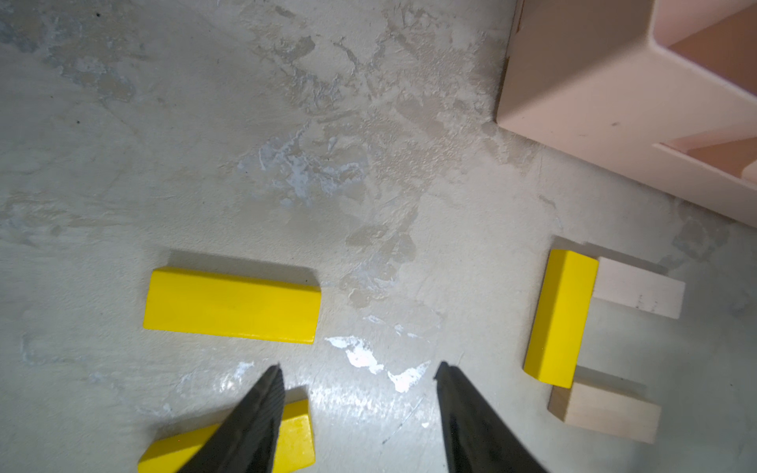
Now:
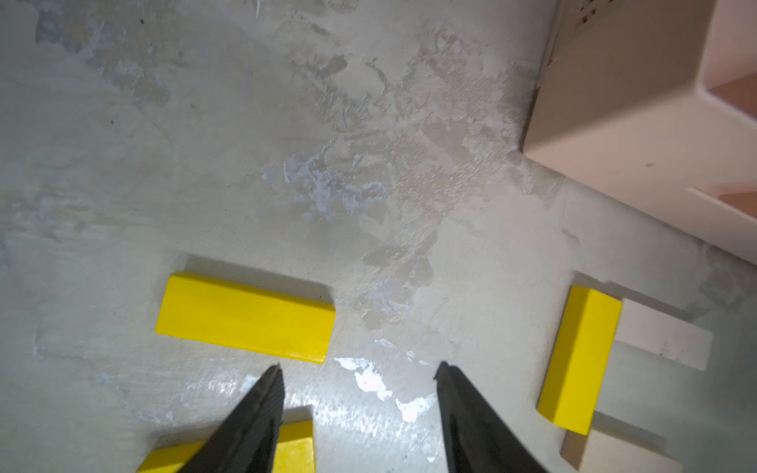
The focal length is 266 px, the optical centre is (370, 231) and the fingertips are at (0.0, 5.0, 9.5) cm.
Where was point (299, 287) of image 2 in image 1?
[284, 272]
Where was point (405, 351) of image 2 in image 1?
[394, 326]
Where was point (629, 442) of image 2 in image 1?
[611, 392]
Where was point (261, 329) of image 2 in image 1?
[249, 315]
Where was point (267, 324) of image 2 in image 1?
[255, 311]
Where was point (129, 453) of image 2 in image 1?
[131, 447]
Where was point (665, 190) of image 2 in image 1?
[634, 148]
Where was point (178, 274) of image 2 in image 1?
[162, 270]
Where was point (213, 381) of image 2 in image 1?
[207, 371]
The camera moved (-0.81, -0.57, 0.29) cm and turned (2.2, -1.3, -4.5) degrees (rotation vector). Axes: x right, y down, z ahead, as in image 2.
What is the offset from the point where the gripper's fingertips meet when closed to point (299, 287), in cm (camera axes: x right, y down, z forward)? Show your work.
Same point in image 1: (284, 272)
Lens distortion: small
Without the rotation = (284, 272) rotated by (-2.2, 1.3, 4.5) degrees = (287, 276)
Disparity in x = 287 - 299 = -12 px
Pixels from centre = 287 - 370 = -83 px
Depth = (focal length * move right - pixels from centre * move ahead) / disparity = (266 * (-0.81) - (-83) * 0.29) / (-12) = (-215.46 - (-24.07)) / (-12) = -191.39 / (-12) = 15.9 cm
Right of the camera: about -4.2 cm
Down from the camera: about 3.1 cm
Offset = (right, down, depth) - fingertips = (-4.2, 3.1, 15.9) - (0.0, 5.0, 9.5) = (-4.2, -1.9, 6.4) cm
Between the fingers? no
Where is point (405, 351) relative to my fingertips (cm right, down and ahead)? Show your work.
Same point in image 1: (394, 326)
Lens distortion: small
Without the rotation = (394, 326) rotated by (-2.2, 1.3, 4.5) degrees = (392, 340)
Disparity in x = 392 - 405 = -13 px
Pixels from centre = 392 - 370 = 22 px
Depth = (focal length * move right - pixels from centre * move ahead) / disparity = (266 * (-0.81) - 22 * 0.29) / (-13) = (-215.46 - 6.38) / (-13) = -221.84 / (-13) = 17.1 cm
Right of the camera: about 2.3 cm
Down from the camera: about 7.2 cm
Offset = (right, down, depth) - fingertips = (2.3, 7.2, 17.1) - (0.0, 5.0, 9.5) = (2.3, 2.2, 7.6) cm
Between the fingers? no
